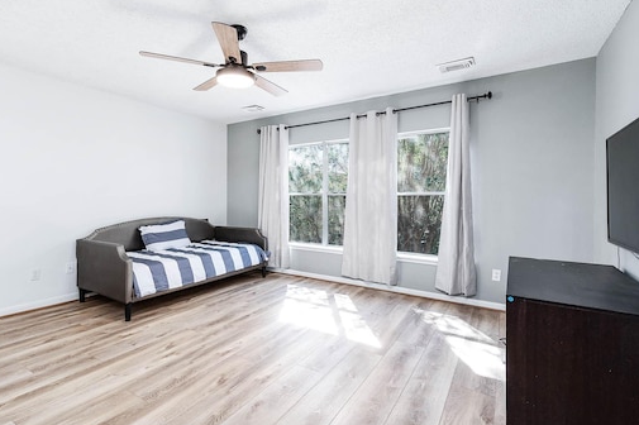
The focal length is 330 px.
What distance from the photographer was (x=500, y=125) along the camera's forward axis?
145 inches

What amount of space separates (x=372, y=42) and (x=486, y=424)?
2.76 meters

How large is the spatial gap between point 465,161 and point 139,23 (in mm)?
3366

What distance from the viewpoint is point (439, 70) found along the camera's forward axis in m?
3.47

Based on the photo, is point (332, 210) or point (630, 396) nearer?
point (630, 396)

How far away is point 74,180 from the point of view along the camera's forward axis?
11.6 ft

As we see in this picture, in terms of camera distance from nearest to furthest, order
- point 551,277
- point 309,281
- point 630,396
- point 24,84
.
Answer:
point 630,396
point 551,277
point 24,84
point 309,281

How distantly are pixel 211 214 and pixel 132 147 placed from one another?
1729 mm

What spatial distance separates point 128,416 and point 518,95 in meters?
4.30

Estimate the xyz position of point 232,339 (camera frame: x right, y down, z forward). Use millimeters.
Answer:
(-756, 1071, 2754)

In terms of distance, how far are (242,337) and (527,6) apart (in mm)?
3293

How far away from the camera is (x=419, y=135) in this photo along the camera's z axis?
13.8 ft

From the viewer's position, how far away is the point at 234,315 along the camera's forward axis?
3.29 m

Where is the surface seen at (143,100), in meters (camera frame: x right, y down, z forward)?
(-2.42, -1.54, 4.19)

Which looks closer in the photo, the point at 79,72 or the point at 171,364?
the point at 171,364

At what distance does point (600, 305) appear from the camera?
1592mm

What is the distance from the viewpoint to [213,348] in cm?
258

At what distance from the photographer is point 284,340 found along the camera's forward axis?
2.78 metres

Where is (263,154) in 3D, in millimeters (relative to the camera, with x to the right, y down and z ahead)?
(-915, -931, 5115)

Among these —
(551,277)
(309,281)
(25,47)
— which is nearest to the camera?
(551,277)

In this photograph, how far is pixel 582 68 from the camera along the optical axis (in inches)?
130

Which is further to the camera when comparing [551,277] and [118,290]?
[118,290]

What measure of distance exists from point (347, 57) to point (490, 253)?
8.43ft
